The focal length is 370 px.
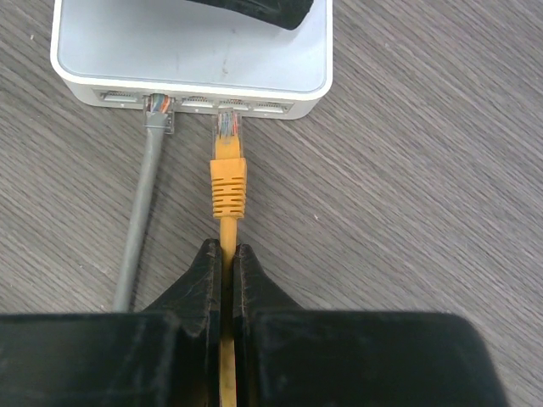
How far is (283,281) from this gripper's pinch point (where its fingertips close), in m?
0.027

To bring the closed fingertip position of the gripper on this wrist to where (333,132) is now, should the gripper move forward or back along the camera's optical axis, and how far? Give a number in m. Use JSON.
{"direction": "forward", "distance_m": 0.019}

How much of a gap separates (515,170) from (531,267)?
1.81 inches

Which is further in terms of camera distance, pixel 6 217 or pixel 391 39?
pixel 391 39

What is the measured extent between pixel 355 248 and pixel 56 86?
14.4 centimetres

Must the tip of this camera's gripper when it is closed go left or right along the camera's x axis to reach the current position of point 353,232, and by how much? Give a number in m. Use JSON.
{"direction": "right", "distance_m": 0.053}

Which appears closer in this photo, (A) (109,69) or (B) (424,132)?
(A) (109,69)

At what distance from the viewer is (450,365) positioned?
3.3 centimetres

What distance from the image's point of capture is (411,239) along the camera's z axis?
0.170 meters

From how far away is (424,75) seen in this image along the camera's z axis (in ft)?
0.589

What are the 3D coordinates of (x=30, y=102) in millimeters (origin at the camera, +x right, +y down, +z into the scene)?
(-98, -41, 140)

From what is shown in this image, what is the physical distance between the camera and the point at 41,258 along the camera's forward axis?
0.136 metres

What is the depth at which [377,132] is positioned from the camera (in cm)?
17.2

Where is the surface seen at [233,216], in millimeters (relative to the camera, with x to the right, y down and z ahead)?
(-14, 5, 129)

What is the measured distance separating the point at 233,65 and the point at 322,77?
3.4 centimetres

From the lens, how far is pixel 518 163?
0.610 ft

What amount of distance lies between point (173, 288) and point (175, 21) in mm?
98

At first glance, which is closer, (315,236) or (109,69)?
(109,69)

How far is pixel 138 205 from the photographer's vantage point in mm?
144

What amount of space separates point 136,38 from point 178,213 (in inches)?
2.67

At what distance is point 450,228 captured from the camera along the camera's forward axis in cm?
17.5

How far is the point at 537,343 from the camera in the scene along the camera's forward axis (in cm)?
17.9

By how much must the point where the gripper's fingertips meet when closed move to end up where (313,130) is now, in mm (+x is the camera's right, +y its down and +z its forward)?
(36, -52, 17)

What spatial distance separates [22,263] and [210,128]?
3.66 inches

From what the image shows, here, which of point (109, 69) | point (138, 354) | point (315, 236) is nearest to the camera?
point (138, 354)

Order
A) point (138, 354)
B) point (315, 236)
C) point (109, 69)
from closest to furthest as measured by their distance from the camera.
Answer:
point (138, 354) → point (109, 69) → point (315, 236)

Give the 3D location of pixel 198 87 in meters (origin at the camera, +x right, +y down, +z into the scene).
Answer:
(-0.026, -0.042, 0.132)
